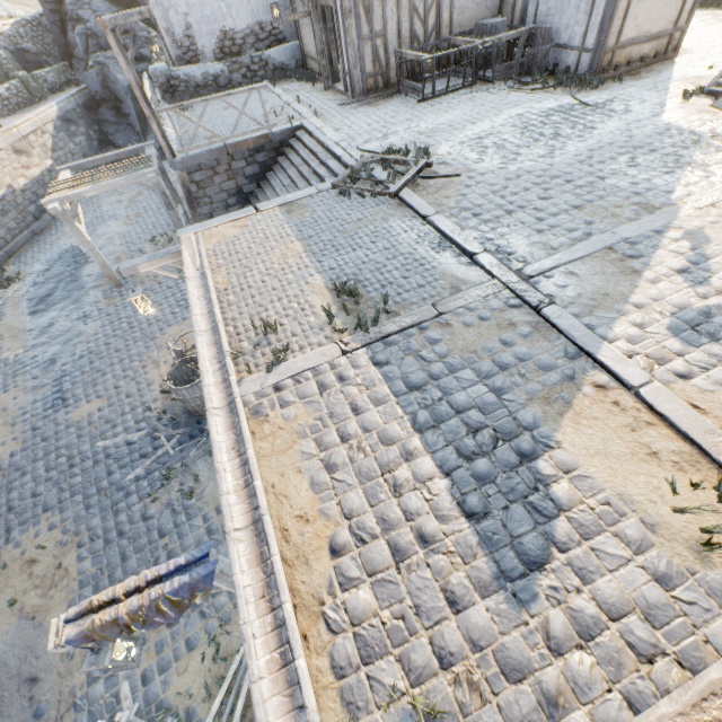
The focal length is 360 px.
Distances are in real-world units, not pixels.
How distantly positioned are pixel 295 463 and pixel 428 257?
151 inches

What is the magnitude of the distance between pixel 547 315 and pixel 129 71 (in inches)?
438

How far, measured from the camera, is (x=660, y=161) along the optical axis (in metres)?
6.73

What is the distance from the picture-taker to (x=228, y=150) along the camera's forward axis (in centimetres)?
1067

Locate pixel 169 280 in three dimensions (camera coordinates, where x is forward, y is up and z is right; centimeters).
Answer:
(1236, 276, -655)

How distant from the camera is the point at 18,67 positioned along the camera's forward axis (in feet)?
63.1

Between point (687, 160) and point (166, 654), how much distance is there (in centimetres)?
1223

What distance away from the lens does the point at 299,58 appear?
14.8m

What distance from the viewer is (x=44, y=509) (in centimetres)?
744

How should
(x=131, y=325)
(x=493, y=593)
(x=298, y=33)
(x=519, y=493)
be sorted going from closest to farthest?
1. (x=493, y=593)
2. (x=519, y=493)
3. (x=131, y=325)
4. (x=298, y=33)

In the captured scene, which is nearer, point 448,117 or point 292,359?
point 292,359

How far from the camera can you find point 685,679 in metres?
2.40

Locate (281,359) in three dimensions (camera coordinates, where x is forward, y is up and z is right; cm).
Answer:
(476, 2, -105)

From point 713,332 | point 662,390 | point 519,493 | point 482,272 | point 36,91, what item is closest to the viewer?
point 519,493

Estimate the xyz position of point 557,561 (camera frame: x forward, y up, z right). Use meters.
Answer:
(2.91, -1.62, 1.59)

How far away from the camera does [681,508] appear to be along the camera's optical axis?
2949mm

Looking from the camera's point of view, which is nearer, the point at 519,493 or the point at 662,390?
the point at 519,493

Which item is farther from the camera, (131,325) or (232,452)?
(131,325)

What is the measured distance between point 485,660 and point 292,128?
12767 mm

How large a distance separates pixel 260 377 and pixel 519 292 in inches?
143

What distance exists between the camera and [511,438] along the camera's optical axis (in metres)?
3.63

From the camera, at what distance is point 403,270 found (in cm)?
569

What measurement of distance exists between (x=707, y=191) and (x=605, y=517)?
6.18 metres
